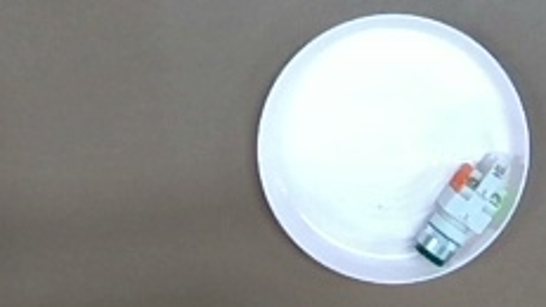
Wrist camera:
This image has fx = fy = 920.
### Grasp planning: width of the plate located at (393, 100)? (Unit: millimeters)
184

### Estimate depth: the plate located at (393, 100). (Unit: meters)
0.635

